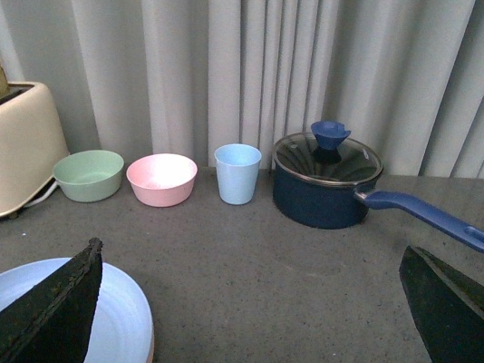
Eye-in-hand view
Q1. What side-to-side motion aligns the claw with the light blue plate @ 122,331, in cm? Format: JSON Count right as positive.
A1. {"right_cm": -10.7}

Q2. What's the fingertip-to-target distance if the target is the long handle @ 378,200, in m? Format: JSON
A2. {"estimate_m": 0.426}

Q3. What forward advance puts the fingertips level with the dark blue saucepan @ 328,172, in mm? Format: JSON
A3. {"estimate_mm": 377}

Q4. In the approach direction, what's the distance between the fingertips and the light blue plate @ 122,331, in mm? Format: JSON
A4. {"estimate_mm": 162}

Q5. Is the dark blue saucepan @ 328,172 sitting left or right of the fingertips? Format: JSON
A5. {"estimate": "right"}

